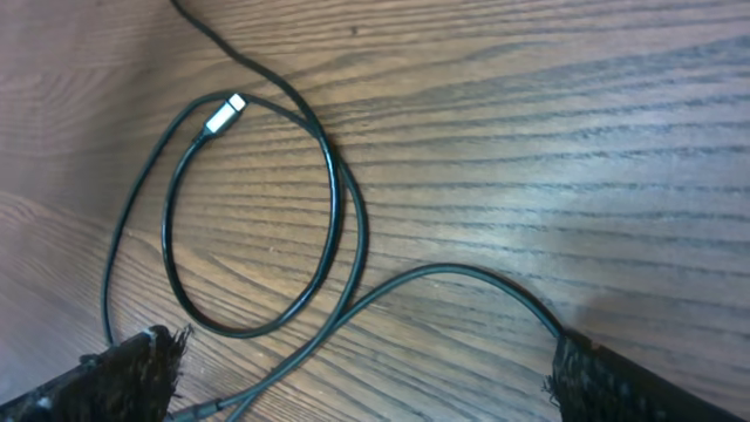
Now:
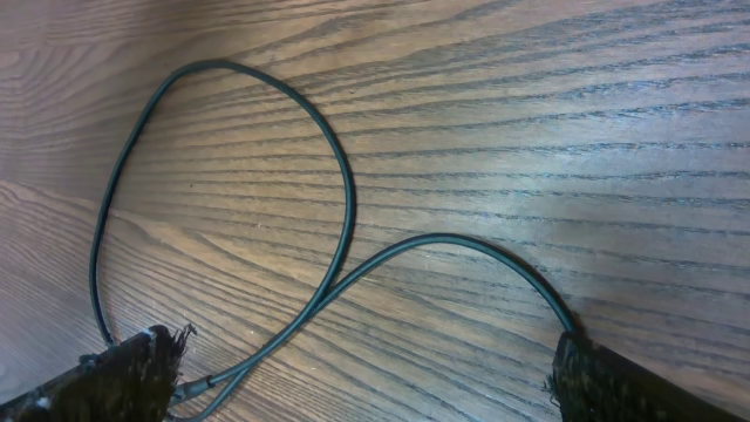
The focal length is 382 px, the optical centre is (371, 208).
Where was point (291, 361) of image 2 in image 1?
[299, 385]
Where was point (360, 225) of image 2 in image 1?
[370, 253]
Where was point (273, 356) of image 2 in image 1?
[283, 381]
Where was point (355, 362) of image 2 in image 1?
[363, 388]
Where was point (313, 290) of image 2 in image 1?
[324, 315]
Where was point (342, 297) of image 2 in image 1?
[352, 322]
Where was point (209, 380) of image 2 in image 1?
[218, 403]
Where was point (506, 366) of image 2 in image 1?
[512, 397]
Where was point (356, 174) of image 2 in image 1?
[368, 203]
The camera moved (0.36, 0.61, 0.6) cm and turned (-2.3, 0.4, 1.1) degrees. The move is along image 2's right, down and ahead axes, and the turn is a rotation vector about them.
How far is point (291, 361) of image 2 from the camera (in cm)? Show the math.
Match in image 1: (299, 385)
Lens distortion: small
Without the rotation = (299, 385) rotated by (2.3, -0.4, -1.1) degrees = (301, 368)
Parallax in x = 301 - 291 = 10 px
Pixels from centre = 301 - 371 = -70 px
Depth = (focal length * move right - pixels from centre * move ahead) / parallax = (382 * 0.36 - (-70) * 0.6) / 10 = (137.52 - (-42)) / 10 = 179.52 / 10 = 18.0 cm
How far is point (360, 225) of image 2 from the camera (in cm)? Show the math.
Match in image 1: (370, 253)
Lens distortion: small
Without the rotation = (370, 253) rotated by (2.3, -0.4, -1.1) degrees = (368, 238)
Parallax in y = 238 - 225 = 13 px
Pixels from centre = 238 - 208 = 30 px
Depth = (focal length * move down - pixels from centre * move ahead) / parallax = (382 * 0.61 - 30 * 0.6) / 13 = (233.02 - 18) / 13 = 215.02 / 13 = 16.5 cm
